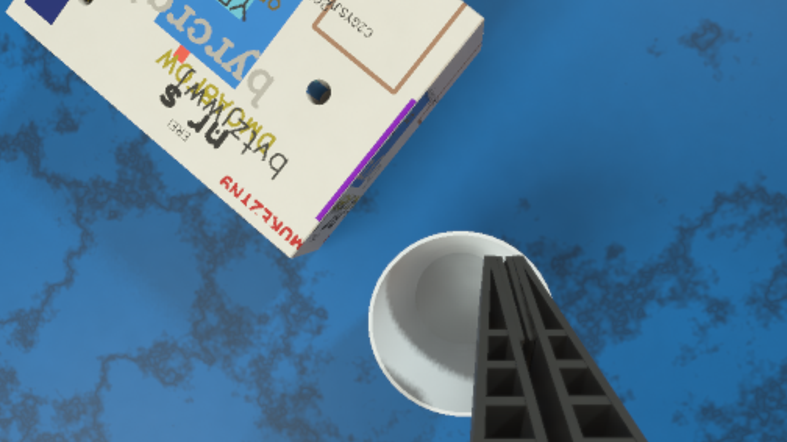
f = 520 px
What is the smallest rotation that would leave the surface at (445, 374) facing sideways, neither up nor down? 13°
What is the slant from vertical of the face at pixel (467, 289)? 90°
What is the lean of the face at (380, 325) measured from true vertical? 8°
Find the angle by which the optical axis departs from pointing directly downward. 8°
